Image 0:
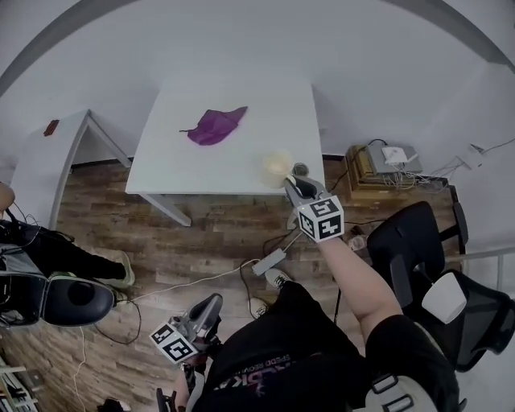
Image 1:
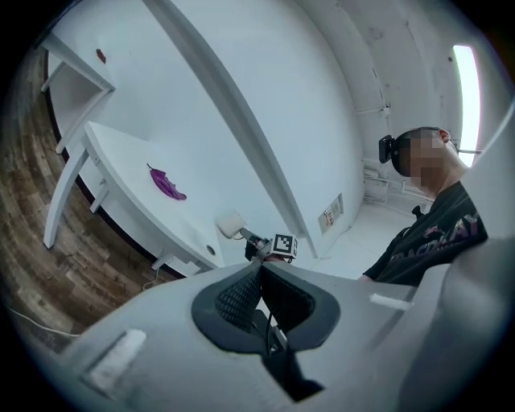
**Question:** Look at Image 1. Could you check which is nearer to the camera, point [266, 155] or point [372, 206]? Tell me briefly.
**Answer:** Point [266, 155].

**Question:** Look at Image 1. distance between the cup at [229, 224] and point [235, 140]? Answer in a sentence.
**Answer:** I get 73.2 cm.

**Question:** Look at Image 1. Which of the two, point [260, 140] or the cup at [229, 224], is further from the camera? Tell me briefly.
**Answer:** point [260, 140]

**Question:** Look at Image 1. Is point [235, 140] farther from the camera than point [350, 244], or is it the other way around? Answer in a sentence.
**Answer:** Point [350, 244] sits farther back.

